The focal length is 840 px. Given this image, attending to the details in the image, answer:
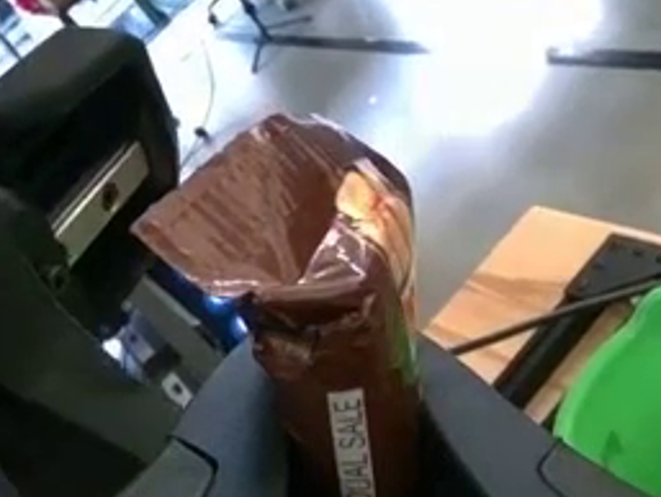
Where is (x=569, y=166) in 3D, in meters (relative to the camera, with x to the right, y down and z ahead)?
(0.612, -0.213, 2.191)

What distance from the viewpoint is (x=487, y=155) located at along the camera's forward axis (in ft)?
8.038

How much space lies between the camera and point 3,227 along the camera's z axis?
130 millimetres

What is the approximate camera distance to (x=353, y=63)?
11.502 ft

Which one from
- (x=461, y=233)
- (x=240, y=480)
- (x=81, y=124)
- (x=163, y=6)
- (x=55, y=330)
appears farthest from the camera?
(x=163, y=6)

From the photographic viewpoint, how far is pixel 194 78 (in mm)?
4567

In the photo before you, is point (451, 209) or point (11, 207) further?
point (451, 209)

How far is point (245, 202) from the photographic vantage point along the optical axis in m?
0.074

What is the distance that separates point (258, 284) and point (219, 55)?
185.34 inches

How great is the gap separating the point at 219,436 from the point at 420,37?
3344 mm

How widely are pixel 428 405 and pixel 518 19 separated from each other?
9.989ft

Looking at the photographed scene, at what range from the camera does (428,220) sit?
2.379m

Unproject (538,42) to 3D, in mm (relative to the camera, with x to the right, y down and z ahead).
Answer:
(672, -669, 2748)

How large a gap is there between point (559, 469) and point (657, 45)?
8.249 ft

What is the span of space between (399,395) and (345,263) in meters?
0.014

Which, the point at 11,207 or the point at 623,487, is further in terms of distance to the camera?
the point at 11,207

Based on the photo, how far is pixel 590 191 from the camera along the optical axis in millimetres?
2077

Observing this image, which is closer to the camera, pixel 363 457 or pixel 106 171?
pixel 363 457

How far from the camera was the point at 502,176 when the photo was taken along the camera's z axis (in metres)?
2.333

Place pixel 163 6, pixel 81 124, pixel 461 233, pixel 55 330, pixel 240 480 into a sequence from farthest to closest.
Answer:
pixel 163 6
pixel 461 233
pixel 81 124
pixel 55 330
pixel 240 480

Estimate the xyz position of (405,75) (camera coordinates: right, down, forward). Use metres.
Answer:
(0.272, -0.643, 3.131)

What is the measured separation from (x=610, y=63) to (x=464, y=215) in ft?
2.063

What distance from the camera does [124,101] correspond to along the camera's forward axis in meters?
0.177
